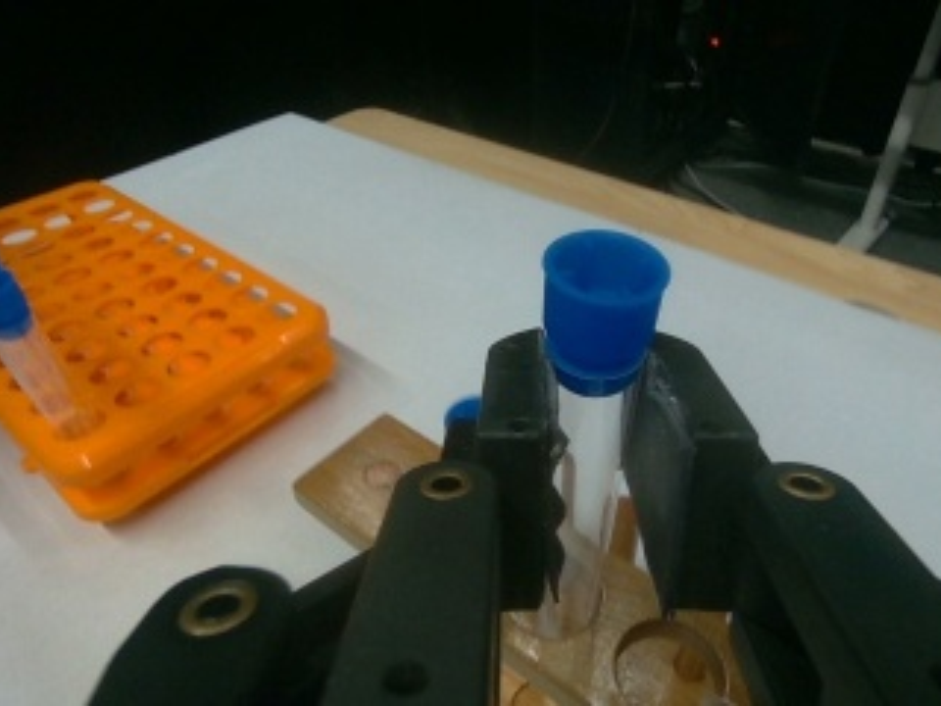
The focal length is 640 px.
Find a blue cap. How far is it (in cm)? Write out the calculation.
Position in the image: (607, 272)
Endpoints: (607, 230), (607, 395)
Apparent size = 395 - 230 = 165 px
Physical size ≈ 2.1 cm
Depth = focal length × physical size / apparent size = 640 × 2.1 / 165 = 8.1 cm
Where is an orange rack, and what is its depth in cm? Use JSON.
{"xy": [189, 345], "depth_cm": 27.8}
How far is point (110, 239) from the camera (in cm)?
35.2
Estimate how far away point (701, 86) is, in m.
1.848
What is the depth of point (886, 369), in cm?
32.8
